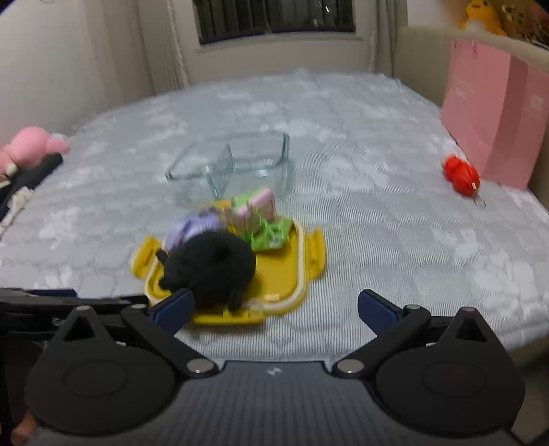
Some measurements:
Question: In the actual world, the yellow lid at pixel (x=288, y=271) is how far from the small pink-and-green case at pixel (x=257, y=209)?
Answer: Around 78 millimetres, point to point.

Question: Checking: how far is the red toy at pixel (x=462, y=175) from my camera right now?
Answer: The red toy at pixel (x=462, y=175) sits about 329 millimetres away.

Question: Depth estimate for the black plush toy at pixel (x=209, y=271), please.
Answer: It's about 213 millimetres away.

Question: Camera-to-surface at (x=463, y=100) range?
Answer: 407 millimetres, roughly.

Question: In this picture, how far from the camera is the small pink-and-green case at pixel (x=257, y=209)?
Answer: That's 291 millimetres.

Question: In this image, which is closer: the surface at (x=347, y=169) or the surface at (x=205, y=43)?
Answer: the surface at (x=347, y=169)

Question: i need the depth for the yellow lid at pixel (x=288, y=271)
Answer: Looks like 273 millimetres.

